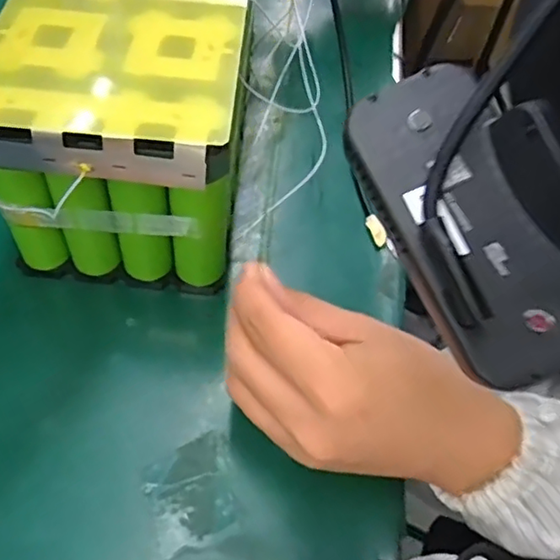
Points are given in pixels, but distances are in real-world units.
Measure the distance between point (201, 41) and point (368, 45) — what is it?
274mm

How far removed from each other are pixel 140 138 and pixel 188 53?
0.067 metres

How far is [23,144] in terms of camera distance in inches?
10.94

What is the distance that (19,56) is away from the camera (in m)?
0.297

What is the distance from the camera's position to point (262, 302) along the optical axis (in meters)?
0.291

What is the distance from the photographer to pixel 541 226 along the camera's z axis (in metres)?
0.199

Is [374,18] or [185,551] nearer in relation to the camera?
[185,551]

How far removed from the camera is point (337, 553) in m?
0.333

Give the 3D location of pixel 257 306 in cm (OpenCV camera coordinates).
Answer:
(-1.1, 1.1, 29.1)

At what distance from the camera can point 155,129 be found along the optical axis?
277 millimetres

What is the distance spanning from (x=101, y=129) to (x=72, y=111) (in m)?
0.020

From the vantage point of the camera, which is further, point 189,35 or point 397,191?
point 189,35

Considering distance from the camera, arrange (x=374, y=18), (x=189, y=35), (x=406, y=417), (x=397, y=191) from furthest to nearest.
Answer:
(x=374, y=18) > (x=189, y=35) > (x=406, y=417) > (x=397, y=191)

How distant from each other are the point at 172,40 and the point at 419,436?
23.2 centimetres

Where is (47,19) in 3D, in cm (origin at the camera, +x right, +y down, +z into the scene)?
(-13.0, -14.5, 31.4)

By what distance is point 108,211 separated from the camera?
0.339 meters

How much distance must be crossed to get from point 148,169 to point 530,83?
0.562ft

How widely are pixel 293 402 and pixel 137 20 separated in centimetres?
21.8

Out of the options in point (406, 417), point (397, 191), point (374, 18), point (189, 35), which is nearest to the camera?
point (397, 191)

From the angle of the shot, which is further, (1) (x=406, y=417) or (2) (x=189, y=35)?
(2) (x=189, y=35)

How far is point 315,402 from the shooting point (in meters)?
0.270

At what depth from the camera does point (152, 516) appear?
1.086 feet

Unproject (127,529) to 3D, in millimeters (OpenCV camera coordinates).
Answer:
(-80, 126, 327)
